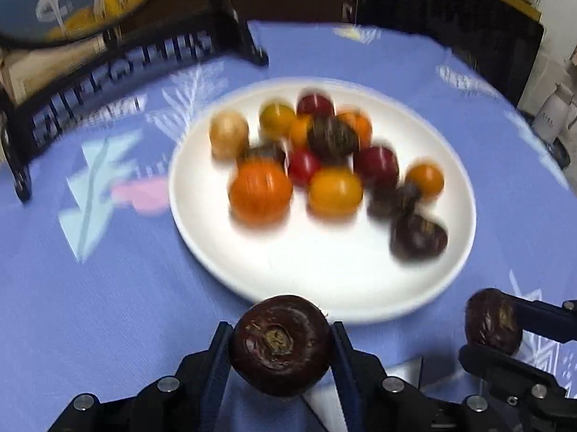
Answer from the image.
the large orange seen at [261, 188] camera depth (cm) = 18.6
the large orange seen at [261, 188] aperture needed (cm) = 4.2
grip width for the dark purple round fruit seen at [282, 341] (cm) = 4.0
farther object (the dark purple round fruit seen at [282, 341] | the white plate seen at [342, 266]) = white plate
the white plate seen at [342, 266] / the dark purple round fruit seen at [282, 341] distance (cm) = 11.0
